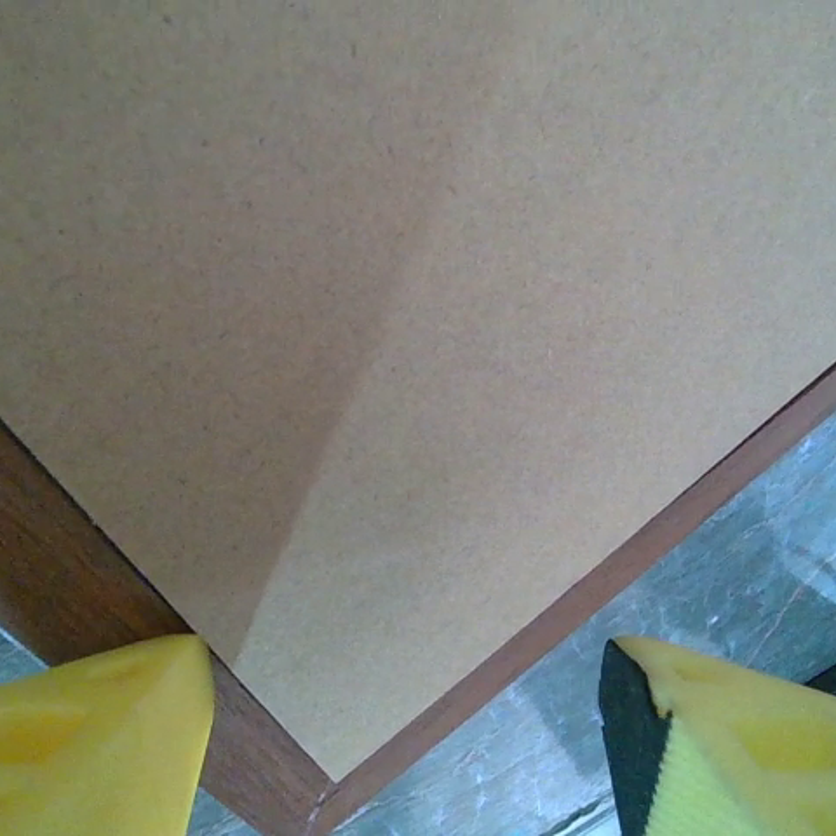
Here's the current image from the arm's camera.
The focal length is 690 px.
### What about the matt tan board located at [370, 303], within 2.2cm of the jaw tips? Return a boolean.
False

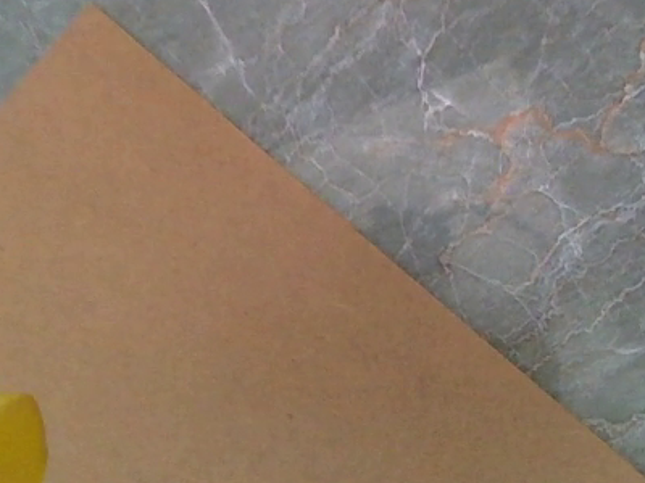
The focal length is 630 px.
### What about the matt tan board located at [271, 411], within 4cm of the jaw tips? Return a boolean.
False

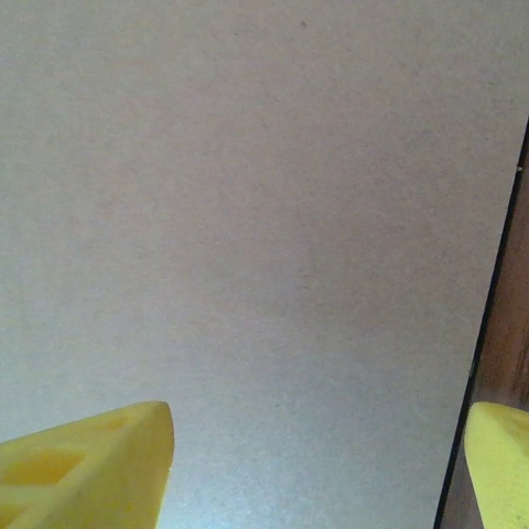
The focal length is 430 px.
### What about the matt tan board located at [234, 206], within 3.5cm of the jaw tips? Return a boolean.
False

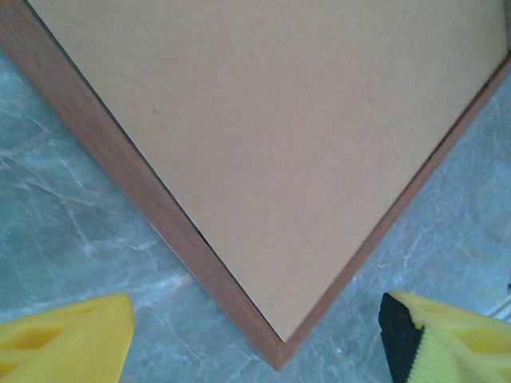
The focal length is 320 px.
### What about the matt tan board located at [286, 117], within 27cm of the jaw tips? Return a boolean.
True

